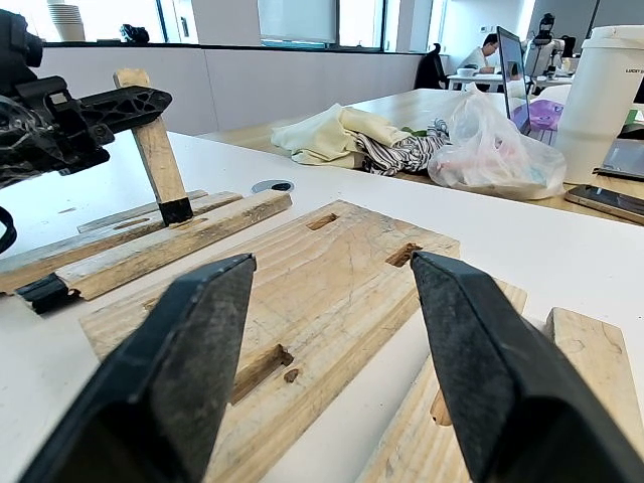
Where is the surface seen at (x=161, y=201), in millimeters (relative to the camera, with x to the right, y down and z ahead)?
(-157, -47, 288)

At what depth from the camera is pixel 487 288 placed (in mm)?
69

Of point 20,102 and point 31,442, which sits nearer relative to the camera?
point 31,442

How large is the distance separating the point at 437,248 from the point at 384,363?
0.107m

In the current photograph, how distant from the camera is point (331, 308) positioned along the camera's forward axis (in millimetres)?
187

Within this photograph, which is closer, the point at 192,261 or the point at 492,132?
the point at 192,261

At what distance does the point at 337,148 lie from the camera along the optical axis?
0.521 m

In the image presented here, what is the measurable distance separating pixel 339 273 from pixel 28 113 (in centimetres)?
23.4

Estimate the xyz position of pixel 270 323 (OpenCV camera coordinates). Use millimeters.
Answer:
(-33, 41, 175)

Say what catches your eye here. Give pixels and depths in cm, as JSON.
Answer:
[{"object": "board", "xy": [301, 272], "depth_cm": 21.9}]

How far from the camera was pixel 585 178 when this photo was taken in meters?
0.491

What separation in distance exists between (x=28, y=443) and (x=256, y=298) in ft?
0.432

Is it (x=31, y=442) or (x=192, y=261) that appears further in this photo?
(x=192, y=261)

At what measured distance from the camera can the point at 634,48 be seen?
37.9cm

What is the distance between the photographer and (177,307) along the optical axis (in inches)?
2.53

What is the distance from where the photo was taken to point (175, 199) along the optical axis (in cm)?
29.5

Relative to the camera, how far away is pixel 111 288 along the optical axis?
0.803 ft

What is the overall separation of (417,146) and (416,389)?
0.495 meters
